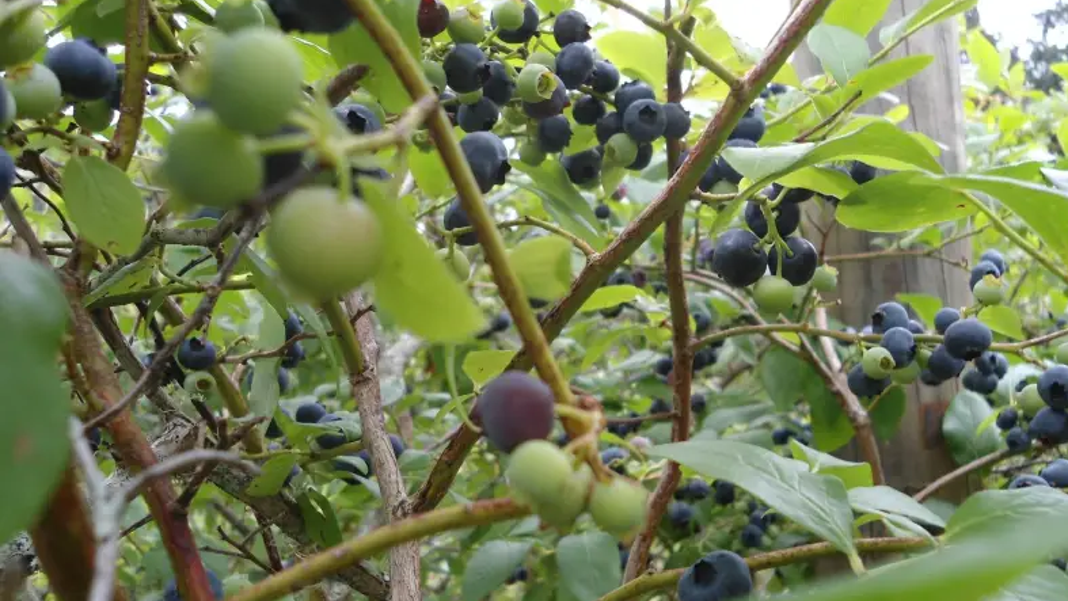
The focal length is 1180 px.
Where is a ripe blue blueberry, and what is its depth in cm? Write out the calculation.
Pixel: (515, 410)
Edges: (483, 428), (550, 391)
Span in pixels = sqrt((550 - 483)^2 + (428 - 391)^2) = 77 px
Real span ≈ 1.2 cm
Depth = focal length * real span / span in pixels = 1180 * 1.2 / 77 = 18.4 cm
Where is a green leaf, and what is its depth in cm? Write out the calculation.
Pixel: (772, 483)
Edges: (653, 448), (851, 521)
Span in pixels = sqrt((851 - 653)^2 + (521 - 448)^2) = 211 px
Real span ≈ 4.2 cm
Depth = focal length * real span / span in pixels = 1180 * 4.2 / 211 = 23.5 cm
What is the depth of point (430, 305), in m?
0.179
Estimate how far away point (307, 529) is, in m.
0.355
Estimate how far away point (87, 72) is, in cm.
25.7
